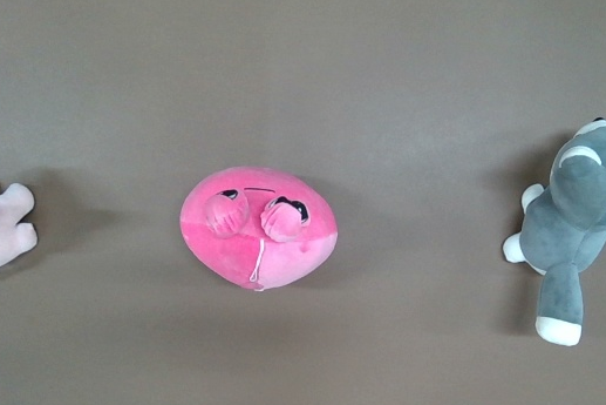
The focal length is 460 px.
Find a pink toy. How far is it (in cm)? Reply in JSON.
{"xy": [253, 222], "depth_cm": 48.9}
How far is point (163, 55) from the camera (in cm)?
60.8
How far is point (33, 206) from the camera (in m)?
0.636
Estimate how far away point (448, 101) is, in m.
0.612
